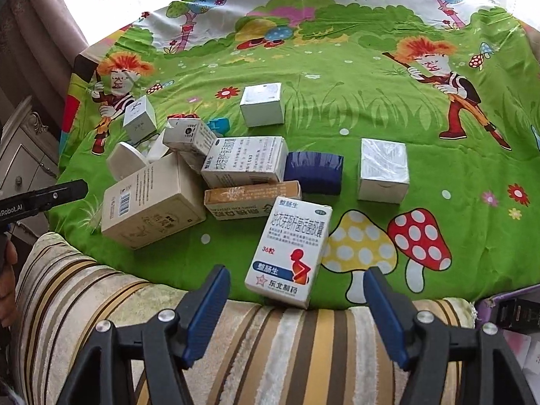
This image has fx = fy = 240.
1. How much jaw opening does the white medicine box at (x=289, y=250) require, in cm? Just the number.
4.2
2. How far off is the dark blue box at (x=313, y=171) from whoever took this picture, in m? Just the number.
0.196
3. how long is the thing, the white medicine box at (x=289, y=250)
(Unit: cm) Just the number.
6.8
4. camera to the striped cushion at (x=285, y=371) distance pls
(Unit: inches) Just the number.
3.8
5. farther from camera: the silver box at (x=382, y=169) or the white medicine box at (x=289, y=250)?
silver box
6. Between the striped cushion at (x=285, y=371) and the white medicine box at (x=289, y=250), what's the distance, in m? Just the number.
0.075
